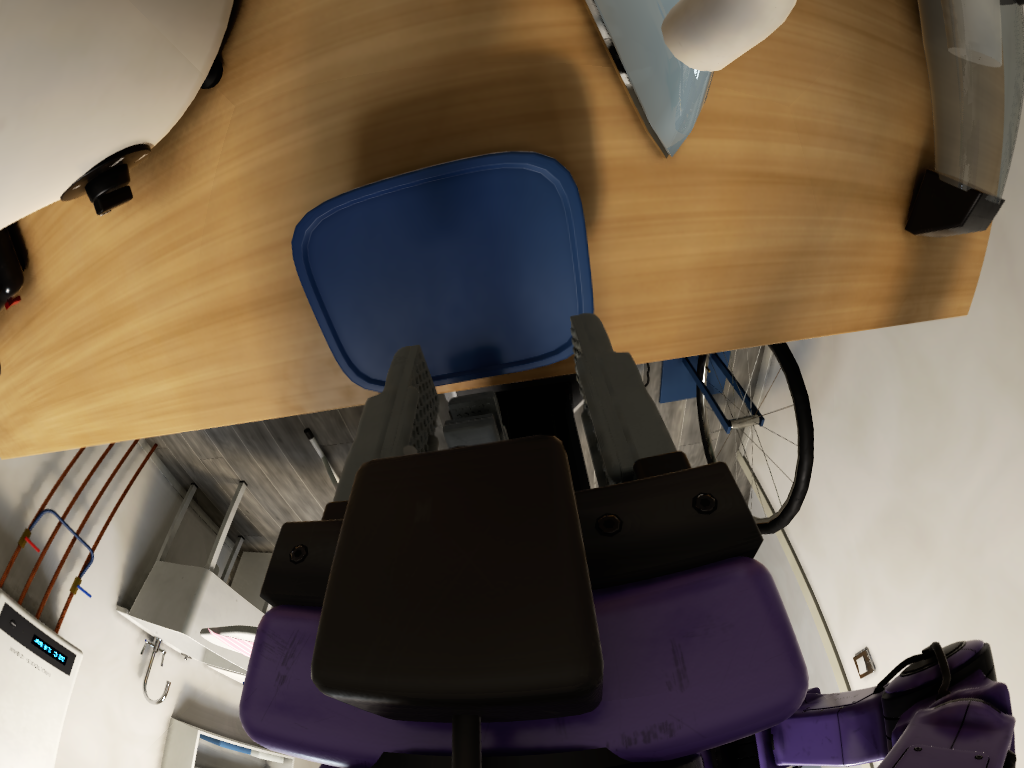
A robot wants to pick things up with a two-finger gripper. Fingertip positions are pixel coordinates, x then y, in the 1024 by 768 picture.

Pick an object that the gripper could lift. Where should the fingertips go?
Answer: [[959, 235], [972, 173]]

